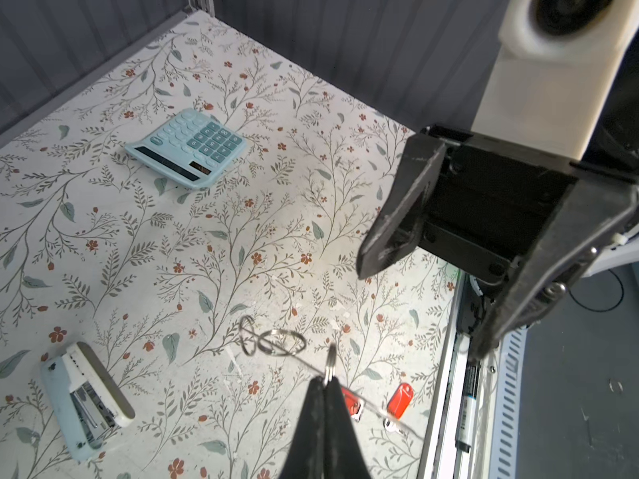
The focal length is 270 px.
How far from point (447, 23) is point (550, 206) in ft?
1.656

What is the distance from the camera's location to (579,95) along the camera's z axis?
0.107 meters

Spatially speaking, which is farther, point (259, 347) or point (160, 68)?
point (160, 68)

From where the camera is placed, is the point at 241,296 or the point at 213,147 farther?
the point at 213,147

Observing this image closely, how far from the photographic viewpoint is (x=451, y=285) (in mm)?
462

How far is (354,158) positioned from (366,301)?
26.2 cm

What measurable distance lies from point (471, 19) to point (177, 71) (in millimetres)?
535

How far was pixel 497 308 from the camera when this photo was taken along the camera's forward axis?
0.093 m

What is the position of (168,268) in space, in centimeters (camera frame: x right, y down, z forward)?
(-20.9, 3.7, 37.6)

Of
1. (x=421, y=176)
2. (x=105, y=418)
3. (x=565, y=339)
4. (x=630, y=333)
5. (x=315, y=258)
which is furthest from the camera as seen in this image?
(x=630, y=333)

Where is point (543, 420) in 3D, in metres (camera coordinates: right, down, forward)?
(0.340, 0.257, 0.402)

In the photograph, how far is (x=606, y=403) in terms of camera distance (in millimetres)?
435

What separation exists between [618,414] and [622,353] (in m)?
0.107

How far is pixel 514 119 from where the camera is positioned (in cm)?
13.0

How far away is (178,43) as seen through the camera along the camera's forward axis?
545 mm

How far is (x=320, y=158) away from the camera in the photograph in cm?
50.8

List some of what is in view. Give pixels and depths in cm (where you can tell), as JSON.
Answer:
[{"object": "small metal ring", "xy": [330, 364]}, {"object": "pale blue stapler", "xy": [84, 408], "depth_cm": 28.3}]

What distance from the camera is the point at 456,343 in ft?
1.393
